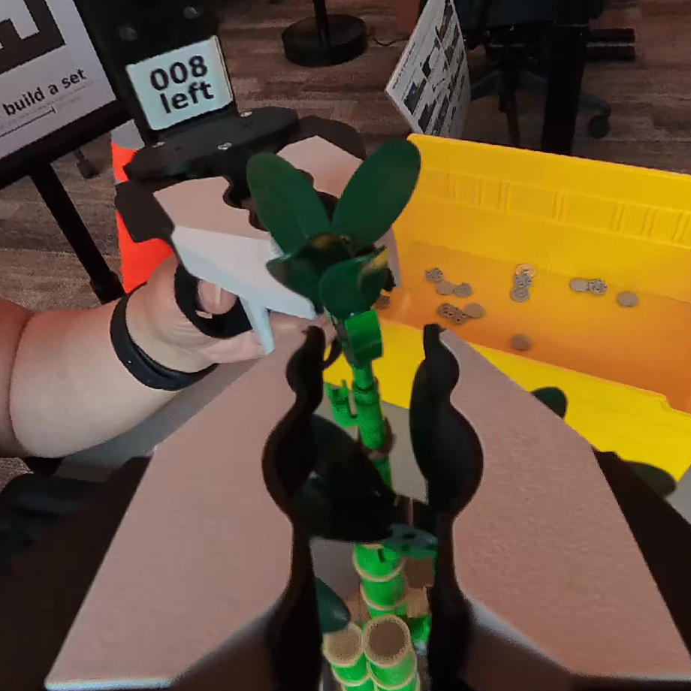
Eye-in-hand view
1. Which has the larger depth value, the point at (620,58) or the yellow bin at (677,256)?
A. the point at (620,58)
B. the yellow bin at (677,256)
A
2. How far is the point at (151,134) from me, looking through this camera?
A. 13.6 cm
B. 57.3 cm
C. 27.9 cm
C
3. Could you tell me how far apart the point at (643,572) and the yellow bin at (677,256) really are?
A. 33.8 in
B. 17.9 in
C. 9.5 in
B
